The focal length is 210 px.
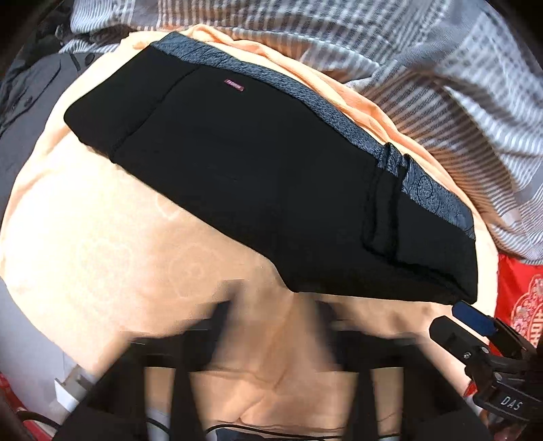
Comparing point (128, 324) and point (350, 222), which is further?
point (350, 222)

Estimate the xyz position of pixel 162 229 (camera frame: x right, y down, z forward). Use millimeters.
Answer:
(-101, 0, 175)

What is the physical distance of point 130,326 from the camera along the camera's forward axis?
0.15 meters

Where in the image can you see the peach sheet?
(101, 237)

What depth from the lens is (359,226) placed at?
216 mm

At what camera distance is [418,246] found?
199 mm

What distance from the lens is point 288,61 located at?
0.794 feet

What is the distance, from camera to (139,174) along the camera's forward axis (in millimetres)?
178

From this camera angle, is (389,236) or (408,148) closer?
(389,236)

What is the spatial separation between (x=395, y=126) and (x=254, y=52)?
26.7 centimetres

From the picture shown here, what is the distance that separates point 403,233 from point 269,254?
15.2cm

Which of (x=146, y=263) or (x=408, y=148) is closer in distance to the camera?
(x=146, y=263)

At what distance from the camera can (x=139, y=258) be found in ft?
0.54

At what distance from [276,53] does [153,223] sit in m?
0.30

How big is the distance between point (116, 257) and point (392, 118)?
42.9 centimetres

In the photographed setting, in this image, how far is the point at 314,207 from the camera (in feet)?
0.69

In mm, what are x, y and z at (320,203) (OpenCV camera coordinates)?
(51, -27, 212)

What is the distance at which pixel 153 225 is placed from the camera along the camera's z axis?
17.4 centimetres
